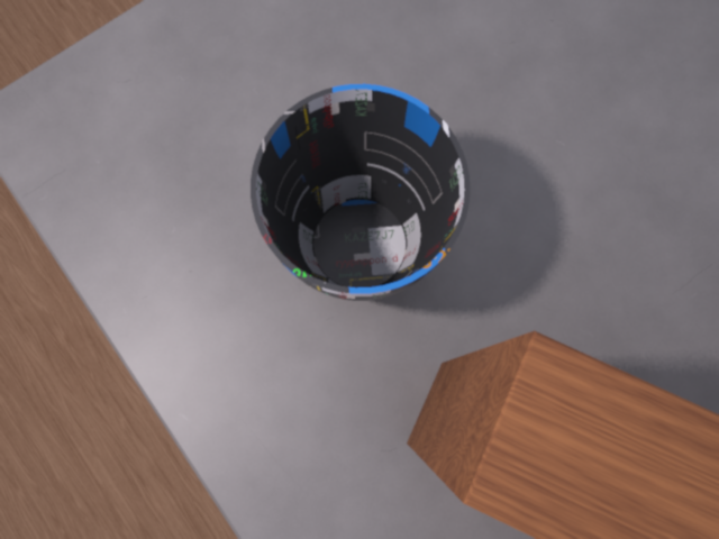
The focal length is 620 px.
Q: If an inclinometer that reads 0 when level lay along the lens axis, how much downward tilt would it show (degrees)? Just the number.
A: 79
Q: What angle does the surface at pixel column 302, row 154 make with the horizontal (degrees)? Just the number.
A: 83
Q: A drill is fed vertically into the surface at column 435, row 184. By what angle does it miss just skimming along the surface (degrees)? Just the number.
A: 8
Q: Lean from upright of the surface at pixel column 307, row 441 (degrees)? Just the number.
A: 90
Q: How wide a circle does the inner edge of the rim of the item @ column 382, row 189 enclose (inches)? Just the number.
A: 3
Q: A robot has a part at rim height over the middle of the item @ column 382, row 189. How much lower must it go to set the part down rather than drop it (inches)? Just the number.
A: 4
